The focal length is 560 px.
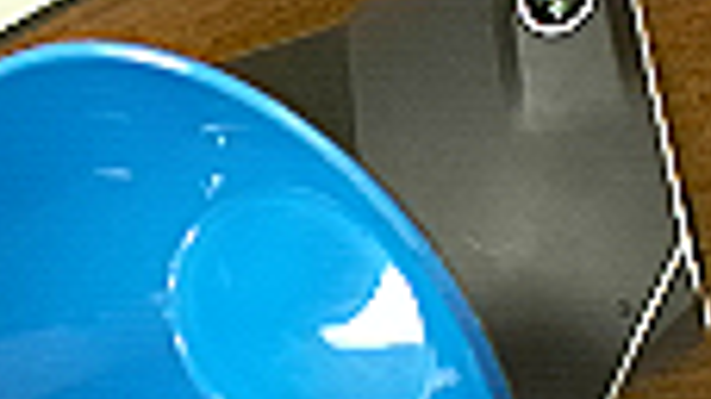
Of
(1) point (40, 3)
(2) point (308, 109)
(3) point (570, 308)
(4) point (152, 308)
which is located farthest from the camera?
(1) point (40, 3)

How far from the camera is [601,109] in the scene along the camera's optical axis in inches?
15.19

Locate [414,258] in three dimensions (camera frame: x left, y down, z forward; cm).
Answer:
(-1.1, 1.1, 10.7)

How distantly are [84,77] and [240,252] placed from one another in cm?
7.6

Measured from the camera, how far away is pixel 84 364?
18.8 centimetres

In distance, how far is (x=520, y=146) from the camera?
15.96 inches

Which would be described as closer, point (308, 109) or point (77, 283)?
point (77, 283)

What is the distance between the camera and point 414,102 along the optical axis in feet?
1.460

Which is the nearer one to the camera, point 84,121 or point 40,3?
point 84,121

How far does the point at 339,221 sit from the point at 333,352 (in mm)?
42

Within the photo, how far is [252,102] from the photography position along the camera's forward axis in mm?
118

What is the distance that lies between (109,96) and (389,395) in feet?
0.380

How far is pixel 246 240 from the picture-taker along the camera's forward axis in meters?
0.191

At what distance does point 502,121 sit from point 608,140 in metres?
0.076

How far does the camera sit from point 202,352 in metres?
0.201

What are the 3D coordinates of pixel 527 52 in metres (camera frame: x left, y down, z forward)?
(-0.127, -0.108, 0.413)

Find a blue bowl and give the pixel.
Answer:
[190, 289]

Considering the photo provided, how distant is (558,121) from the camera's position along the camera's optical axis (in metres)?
0.397
